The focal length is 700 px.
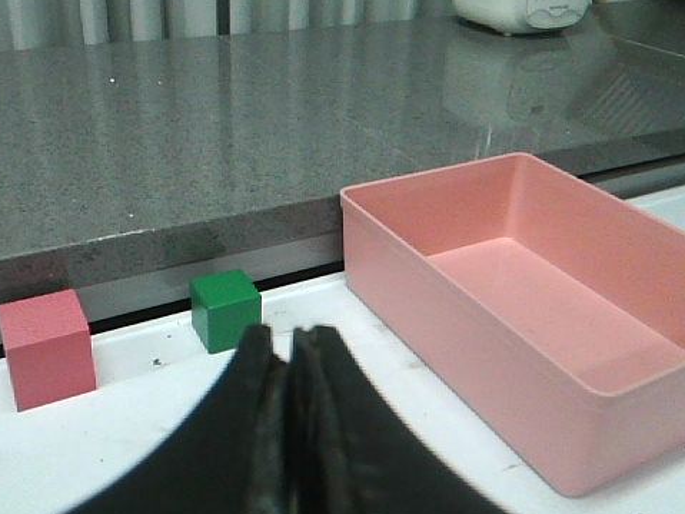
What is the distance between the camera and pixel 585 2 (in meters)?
1.263

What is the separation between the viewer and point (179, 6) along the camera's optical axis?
3.722 ft

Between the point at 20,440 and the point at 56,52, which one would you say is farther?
the point at 56,52

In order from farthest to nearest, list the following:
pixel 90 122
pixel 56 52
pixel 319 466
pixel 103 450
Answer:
pixel 56 52
pixel 90 122
pixel 103 450
pixel 319 466

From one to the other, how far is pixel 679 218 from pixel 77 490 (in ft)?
2.450

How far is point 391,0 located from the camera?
4.406 ft

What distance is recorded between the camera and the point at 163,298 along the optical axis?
2.083 ft

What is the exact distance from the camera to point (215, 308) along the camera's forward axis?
57.8 cm

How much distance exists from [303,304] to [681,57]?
0.873 meters

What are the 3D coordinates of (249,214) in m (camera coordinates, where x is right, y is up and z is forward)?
(-0.084, 0.039, 0.630)

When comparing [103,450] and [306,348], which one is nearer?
[306,348]

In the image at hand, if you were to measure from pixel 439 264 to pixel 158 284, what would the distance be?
0.296 metres

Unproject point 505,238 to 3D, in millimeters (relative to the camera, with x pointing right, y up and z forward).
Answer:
(184, 22, 808)

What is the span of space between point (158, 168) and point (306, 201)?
16.3cm

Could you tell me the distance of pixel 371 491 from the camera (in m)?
0.073

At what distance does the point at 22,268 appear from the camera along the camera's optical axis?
0.549m

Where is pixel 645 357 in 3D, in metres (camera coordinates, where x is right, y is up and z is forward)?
(0.263, -0.086, 0.640)

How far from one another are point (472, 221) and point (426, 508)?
0.716 metres

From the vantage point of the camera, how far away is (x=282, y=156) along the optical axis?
0.741 metres

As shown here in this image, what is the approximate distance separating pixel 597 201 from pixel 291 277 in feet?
1.015

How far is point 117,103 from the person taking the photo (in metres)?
0.850

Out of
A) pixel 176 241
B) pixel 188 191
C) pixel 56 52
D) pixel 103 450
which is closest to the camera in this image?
pixel 103 450
